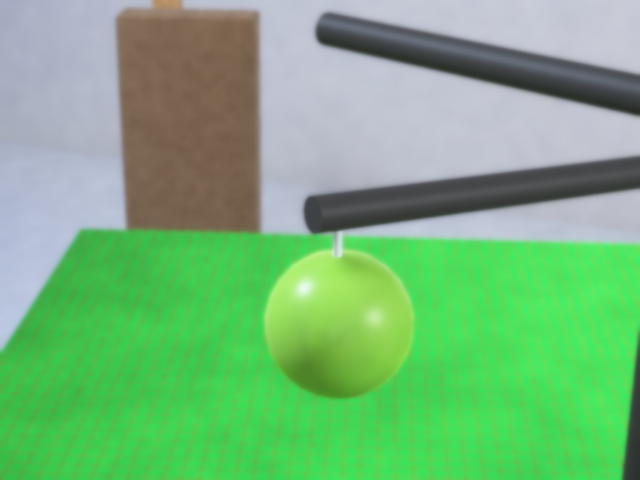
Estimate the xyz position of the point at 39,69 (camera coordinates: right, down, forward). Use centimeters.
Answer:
(-91.5, -55.6, 406.8)

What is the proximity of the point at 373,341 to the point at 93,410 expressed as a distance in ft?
1.334

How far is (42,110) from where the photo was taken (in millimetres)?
4119

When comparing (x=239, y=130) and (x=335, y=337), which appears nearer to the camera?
(x=335, y=337)

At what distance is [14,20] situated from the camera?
4.041 metres

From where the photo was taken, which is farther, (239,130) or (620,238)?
(620,238)

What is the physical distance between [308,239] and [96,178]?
9.871ft

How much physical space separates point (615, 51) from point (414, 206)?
312.5 centimetres

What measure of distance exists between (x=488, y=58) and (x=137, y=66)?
4.355ft

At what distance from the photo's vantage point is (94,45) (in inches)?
155.79

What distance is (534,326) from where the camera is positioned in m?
0.821

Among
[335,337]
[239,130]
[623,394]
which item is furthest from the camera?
[239,130]

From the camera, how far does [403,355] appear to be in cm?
35.0

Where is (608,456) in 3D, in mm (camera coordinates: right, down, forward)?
(155, 116, 671)

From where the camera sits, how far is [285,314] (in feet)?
1.124

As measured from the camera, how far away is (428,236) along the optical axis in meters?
3.449

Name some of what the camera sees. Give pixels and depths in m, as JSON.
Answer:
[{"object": "ball", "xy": [339, 324], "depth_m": 0.336}]

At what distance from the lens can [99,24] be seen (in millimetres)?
3924
